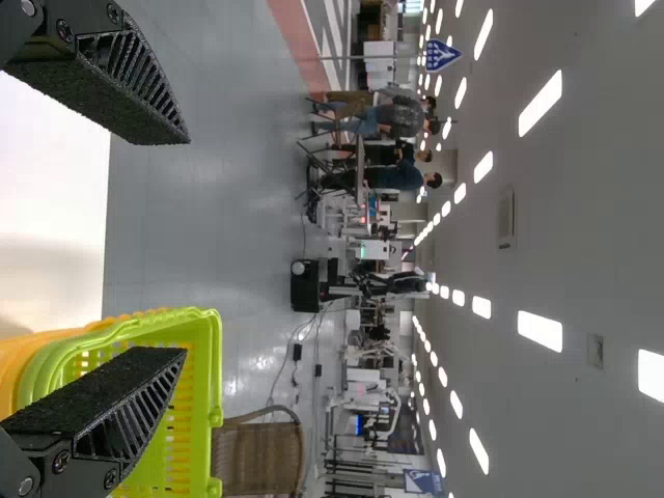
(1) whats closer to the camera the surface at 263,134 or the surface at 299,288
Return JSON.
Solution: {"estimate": "surface at 263,134"}
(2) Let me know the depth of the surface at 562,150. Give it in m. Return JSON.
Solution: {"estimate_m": 3.85}
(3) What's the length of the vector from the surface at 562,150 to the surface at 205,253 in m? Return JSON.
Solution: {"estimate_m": 3.41}
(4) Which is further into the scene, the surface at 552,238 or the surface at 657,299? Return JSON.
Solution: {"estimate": "surface at 552,238"}
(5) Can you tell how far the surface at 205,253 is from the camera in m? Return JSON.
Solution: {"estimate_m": 2.47}
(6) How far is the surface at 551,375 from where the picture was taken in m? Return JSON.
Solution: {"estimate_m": 3.97}
